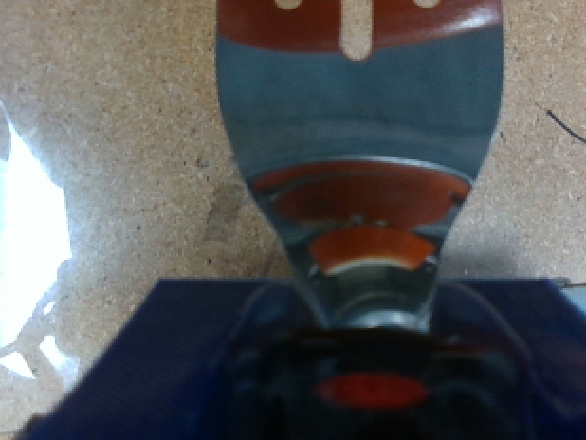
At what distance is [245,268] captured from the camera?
22.5 centimetres

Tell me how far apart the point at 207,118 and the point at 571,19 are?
15.2cm

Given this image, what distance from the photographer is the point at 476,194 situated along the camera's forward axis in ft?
0.765

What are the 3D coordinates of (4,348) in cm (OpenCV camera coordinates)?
(-10.6, 4.7, 21.7)

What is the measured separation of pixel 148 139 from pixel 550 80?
16.1 centimetres

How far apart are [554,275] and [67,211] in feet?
0.636

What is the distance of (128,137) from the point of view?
0.717 ft

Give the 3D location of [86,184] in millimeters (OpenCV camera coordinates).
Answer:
(-77, -13, 218)

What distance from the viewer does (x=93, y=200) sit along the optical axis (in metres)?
0.218

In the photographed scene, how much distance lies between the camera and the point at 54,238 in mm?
217

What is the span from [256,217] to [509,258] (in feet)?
0.341

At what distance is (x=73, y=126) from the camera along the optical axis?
216 mm

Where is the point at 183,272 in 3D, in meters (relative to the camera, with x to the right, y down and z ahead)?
(-0.042, 0.020, 0.222)

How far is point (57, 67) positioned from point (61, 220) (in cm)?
5.6

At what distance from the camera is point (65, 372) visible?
220 mm

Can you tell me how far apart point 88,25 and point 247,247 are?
0.330 feet

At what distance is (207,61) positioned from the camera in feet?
0.724

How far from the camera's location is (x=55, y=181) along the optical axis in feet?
0.711
